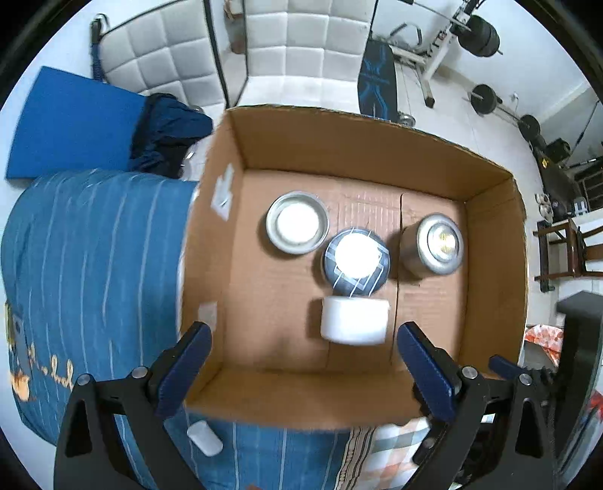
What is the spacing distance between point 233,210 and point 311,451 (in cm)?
31.7

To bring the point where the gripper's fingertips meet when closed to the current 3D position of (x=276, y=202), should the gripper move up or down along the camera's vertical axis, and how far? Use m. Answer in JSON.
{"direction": "up", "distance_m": 0.087}

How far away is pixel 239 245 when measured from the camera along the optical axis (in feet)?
0.811

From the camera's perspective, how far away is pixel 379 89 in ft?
3.072

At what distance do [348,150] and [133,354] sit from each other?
1.163ft

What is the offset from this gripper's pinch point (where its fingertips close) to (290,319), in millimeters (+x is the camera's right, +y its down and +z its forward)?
(-13, 34, 112)

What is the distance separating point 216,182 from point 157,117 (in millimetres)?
572

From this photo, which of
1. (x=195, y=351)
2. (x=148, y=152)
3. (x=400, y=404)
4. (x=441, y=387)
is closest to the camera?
(x=441, y=387)

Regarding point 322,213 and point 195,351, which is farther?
point 322,213

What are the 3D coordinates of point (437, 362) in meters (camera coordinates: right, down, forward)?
(0.051, 0.040, 0.070)

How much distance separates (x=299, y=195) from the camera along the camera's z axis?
0.767ft

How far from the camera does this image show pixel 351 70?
588 millimetres

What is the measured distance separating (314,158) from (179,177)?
0.498m

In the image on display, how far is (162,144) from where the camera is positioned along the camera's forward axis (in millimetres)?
503

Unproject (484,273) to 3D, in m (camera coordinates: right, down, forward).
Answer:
(0.229, 0.023, 0.227)

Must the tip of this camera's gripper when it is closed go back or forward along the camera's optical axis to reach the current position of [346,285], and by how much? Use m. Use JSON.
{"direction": "forward", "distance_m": 0.094}

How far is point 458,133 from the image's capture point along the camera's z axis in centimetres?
114.2

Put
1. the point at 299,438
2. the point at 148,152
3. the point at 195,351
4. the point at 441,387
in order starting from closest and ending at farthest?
1. the point at 441,387
2. the point at 195,351
3. the point at 299,438
4. the point at 148,152

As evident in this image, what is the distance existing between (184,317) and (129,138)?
65.4 cm

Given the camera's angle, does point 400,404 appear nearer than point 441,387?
No

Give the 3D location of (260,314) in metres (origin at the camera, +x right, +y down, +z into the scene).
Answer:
(-0.045, 0.064, 0.241)

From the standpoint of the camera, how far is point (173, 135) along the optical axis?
1.664 feet

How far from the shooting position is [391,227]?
0.853 ft

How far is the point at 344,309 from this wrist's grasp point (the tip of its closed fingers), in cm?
7.8

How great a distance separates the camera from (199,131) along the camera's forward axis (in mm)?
548

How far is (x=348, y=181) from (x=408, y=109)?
132.7 cm

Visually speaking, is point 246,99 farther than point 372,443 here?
Yes
